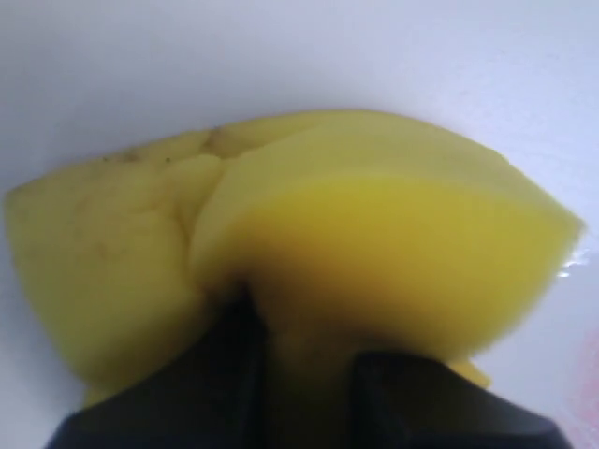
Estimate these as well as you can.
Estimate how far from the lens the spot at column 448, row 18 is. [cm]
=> It's 11.2 cm away.
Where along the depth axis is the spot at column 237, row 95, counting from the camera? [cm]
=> The camera is 11.5 cm from the spot at column 237, row 95.
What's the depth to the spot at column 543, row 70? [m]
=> 0.116 m or so.
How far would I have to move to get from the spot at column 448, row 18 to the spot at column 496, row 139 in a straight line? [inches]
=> That's roughly 1.3 in.
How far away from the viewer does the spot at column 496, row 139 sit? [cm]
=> Maybe 12.1 cm.
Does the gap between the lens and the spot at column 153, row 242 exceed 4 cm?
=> Yes
